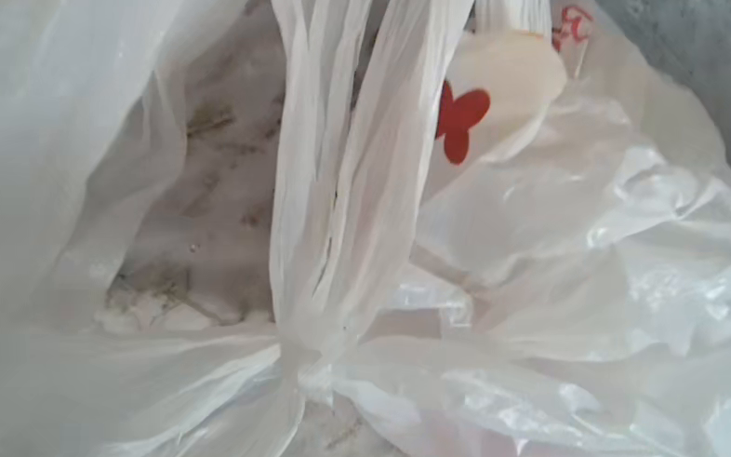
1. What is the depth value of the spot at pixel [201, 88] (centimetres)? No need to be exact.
25 cm.
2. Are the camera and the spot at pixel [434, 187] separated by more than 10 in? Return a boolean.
False
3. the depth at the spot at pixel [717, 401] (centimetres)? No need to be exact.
18 cm.
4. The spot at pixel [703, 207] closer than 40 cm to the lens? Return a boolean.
True
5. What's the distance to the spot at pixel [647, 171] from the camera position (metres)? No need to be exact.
0.18 m.
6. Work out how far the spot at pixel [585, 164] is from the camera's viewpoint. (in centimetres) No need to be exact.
18 cm.
